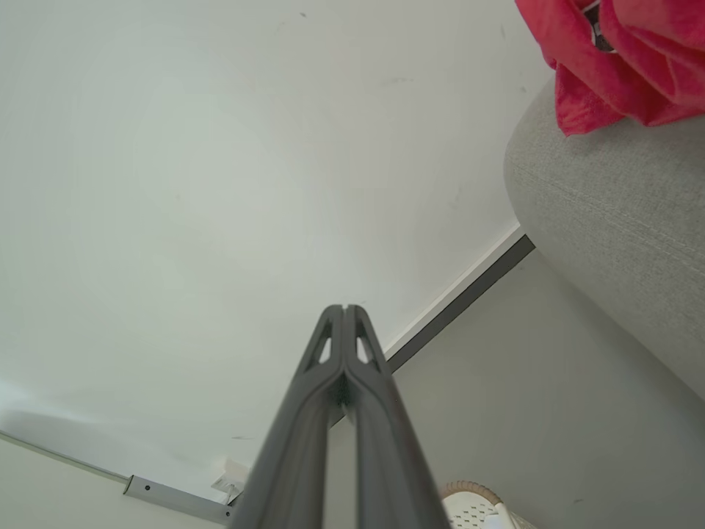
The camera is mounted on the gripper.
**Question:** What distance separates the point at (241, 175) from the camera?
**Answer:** Close to 0.628 m.

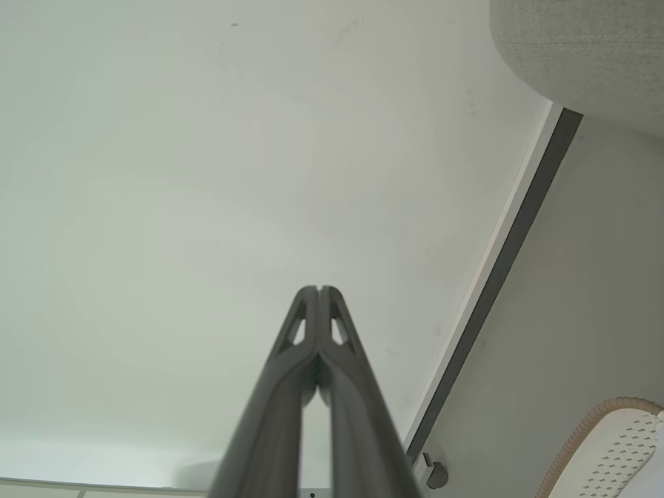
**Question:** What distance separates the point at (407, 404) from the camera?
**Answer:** Close to 0.957 m.

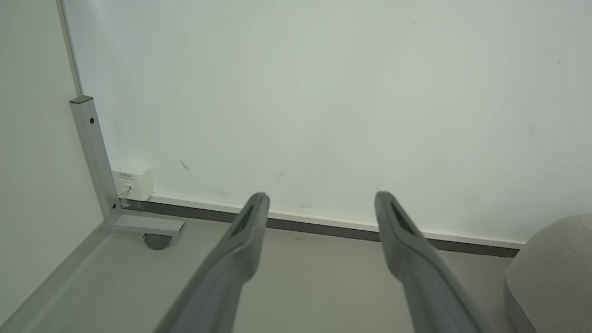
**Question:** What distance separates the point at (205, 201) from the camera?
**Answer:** Close to 0.797 m.

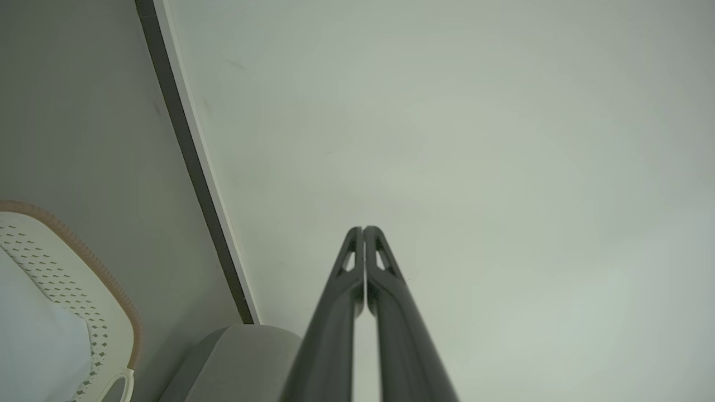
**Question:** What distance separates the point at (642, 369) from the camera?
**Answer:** Close to 0.988 m.

